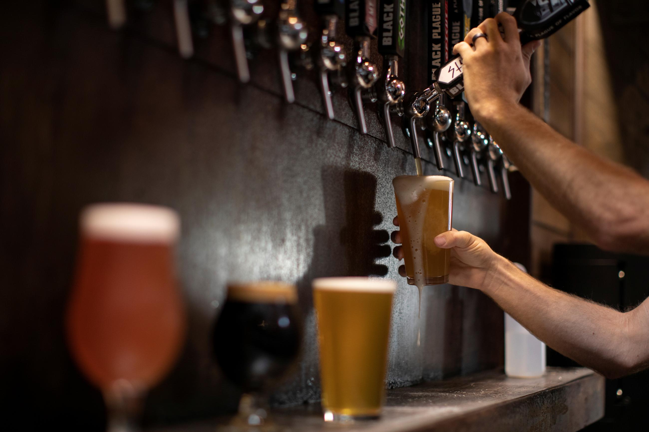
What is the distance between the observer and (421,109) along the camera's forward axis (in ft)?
4.94

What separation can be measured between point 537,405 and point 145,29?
1.10 meters

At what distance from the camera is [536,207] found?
2736 millimetres

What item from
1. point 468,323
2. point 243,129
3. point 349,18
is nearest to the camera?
point 243,129

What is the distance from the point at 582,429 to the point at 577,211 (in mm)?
1648

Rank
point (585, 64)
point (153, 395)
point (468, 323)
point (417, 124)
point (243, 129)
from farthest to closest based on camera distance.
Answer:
point (585, 64)
point (468, 323)
point (417, 124)
point (243, 129)
point (153, 395)

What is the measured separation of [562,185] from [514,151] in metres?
0.11

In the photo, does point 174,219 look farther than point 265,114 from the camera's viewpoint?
No

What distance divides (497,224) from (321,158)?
1150mm

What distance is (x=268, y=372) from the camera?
795mm

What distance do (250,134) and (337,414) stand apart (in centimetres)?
45

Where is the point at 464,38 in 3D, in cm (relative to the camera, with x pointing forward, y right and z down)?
(165, 36, -45)

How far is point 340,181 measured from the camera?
4.23 ft

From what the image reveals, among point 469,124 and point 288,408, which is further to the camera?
point 469,124

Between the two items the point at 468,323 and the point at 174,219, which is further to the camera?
the point at 468,323

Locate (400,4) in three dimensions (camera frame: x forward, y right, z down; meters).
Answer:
(1.37, 0.16, -0.45)

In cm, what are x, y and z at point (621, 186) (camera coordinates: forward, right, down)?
(116, 53, -5)

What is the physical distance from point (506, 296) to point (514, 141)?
0.53 metres

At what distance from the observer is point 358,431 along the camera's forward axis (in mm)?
807

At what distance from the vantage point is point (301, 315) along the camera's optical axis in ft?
3.78

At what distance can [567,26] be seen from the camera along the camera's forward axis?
11.4ft

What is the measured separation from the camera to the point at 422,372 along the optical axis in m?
1.64

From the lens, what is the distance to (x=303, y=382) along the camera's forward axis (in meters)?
1.15
